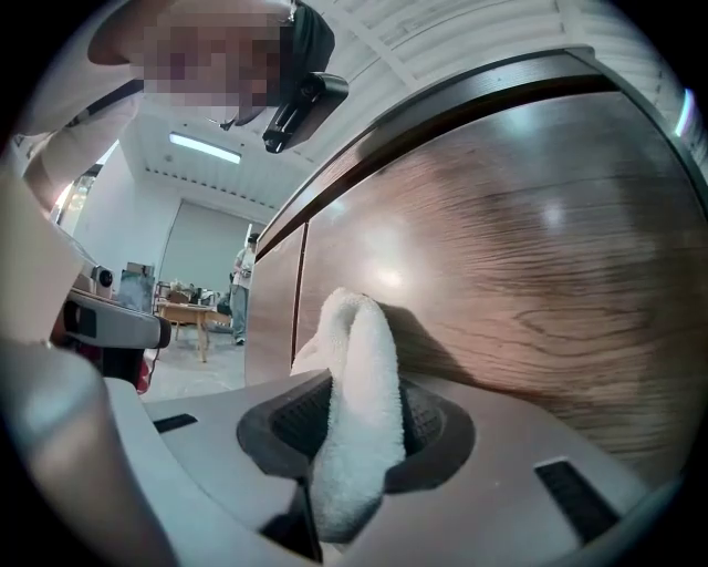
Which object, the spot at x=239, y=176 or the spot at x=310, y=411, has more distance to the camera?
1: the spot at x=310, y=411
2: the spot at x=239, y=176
2
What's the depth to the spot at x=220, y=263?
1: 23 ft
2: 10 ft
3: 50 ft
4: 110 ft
2
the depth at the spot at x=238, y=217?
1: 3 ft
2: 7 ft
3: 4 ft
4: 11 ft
4
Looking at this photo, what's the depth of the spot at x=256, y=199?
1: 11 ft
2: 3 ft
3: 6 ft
1
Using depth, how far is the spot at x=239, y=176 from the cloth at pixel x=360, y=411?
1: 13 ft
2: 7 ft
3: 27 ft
1
